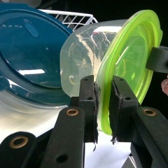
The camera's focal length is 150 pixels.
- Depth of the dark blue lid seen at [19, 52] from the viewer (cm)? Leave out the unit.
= 16.4
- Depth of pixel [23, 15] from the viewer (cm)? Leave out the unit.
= 19.6
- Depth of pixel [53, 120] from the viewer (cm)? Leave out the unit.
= 22.8
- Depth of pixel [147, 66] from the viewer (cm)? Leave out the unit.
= 17.0
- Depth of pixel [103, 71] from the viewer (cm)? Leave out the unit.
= 10.1
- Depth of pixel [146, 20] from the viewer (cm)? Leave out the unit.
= 13.2
